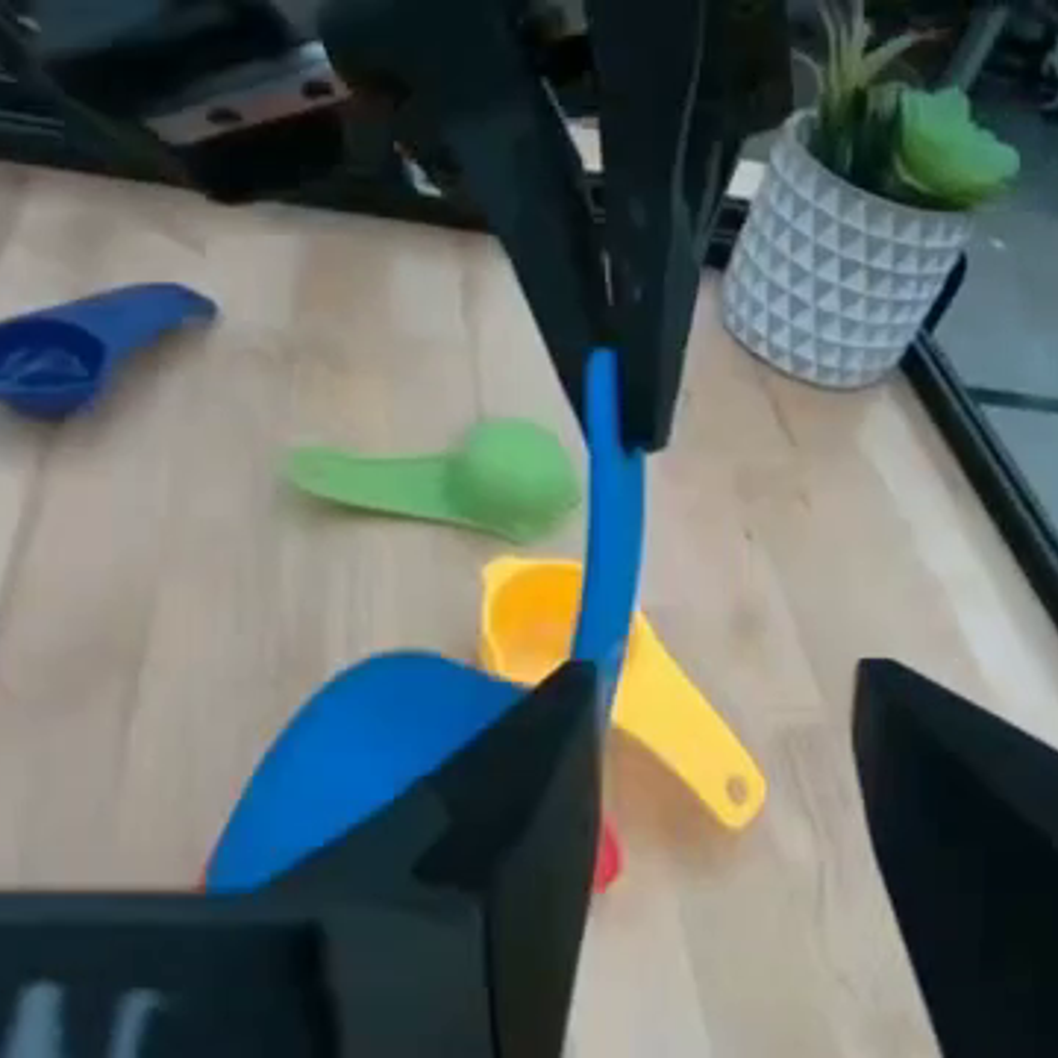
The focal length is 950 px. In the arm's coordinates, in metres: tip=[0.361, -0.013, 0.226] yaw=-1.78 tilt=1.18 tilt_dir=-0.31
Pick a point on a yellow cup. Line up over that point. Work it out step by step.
Yellow cup: at (665, 715)
Where the gripper would land: below the picture
Gap right in the picture ~ 0.054 m
Gap up in the picture ~ 0.147 m
Picture right, in the arm's axes = (cos(yaw), sin(yaw)) = (cos(-1.78), sin(-1.78)) = (-0.208, -0.978)
Picture up, in the arm's axes = (-sin(yaw), cos(yaw)) = (0.978, -0.208)
Move = gap right * picture right + gap up * picture up = 0.054 * (-0.208, -0.978) + 0.147 * (0.978, -0.208) = (0.133, -0.083) m
New position = tip + move = (0.361, -0.013) + (0.133, -0.083) = (0.494, -0.096) m
Distance to move = sqrt(0.133**2 + (-0.083)**2) = 0.157 m
Already lined up (within 0.02 m)? 0.157 >= 0.02, so no
